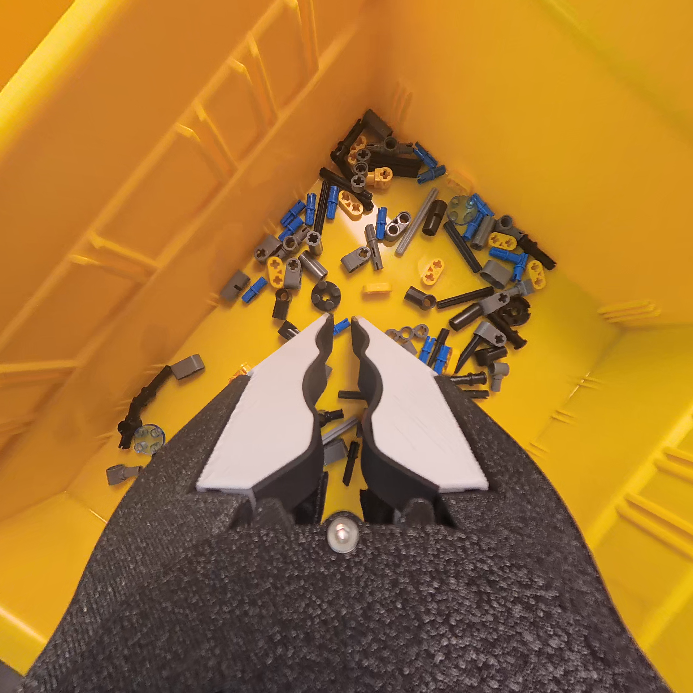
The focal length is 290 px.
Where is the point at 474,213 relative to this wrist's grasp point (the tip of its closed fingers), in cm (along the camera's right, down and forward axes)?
(6.8, -5.6, 0.1)

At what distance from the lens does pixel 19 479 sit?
0.12 meters

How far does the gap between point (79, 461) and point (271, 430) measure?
142mm

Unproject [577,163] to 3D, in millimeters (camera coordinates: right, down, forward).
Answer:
(88, -70, 111)

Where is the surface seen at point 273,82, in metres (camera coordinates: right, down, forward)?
(-0.024, -0.085, 0.094)

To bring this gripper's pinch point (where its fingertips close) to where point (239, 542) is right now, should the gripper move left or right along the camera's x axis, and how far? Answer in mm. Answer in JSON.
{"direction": "left", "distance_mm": 19}

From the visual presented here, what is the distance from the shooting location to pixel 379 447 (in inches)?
2.82

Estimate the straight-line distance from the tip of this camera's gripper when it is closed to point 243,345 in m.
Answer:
0.06

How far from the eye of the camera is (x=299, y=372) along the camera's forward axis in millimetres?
95

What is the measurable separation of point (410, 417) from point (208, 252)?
0.10 meters

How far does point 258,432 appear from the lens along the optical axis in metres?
0.07

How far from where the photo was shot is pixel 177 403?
0.504ft

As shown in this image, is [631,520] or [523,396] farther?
[523,396]

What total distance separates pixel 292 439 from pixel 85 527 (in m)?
0.16

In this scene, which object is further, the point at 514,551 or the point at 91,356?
the point at 91,356

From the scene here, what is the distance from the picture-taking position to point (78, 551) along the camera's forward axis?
0.460 ft

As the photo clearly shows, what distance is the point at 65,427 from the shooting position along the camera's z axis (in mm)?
122

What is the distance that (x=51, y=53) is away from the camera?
0.05m

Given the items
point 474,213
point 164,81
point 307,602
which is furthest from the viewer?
point 474,213

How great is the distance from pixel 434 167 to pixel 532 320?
97mm

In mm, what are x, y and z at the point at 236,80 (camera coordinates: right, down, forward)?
(-32, -76, 83)

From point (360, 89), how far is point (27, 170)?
0.13 metres

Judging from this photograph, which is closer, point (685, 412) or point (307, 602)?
point (307, 602)

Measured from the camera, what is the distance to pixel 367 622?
0.04 m

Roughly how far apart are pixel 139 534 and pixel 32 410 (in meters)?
0.09

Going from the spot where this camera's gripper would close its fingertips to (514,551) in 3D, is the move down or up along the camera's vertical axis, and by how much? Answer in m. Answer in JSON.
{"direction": "down", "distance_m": 0.052}

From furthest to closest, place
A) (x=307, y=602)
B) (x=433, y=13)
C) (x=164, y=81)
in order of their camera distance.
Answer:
(x=433, y=13) → (x=164, y=81) → (x=307, y=602)
